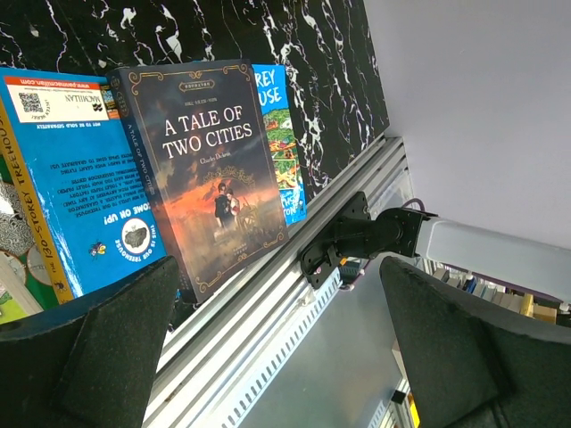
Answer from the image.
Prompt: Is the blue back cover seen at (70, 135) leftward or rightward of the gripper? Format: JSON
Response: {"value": "left"}

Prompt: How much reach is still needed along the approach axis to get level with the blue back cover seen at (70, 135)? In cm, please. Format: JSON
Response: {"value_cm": 11.9}

